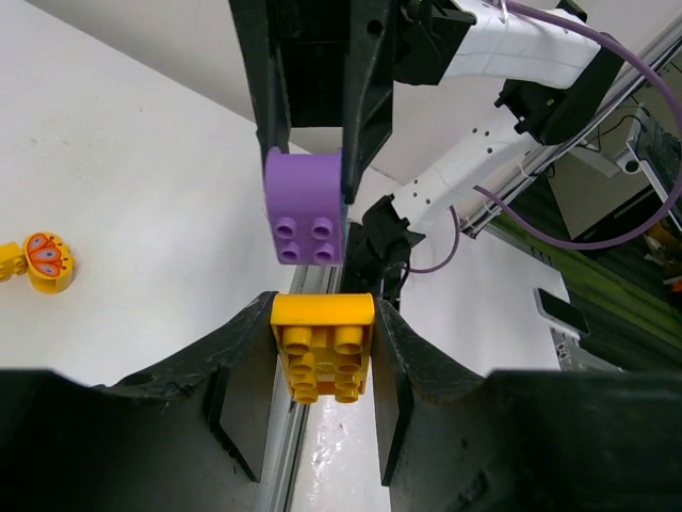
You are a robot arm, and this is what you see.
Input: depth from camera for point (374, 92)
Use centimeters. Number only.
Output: 22.2
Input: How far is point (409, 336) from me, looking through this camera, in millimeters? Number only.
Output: 103
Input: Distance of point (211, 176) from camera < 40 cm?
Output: No.
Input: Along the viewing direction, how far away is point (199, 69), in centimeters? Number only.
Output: 80.6
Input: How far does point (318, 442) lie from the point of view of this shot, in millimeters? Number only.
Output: 500
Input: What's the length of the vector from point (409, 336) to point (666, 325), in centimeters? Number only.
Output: 393.1
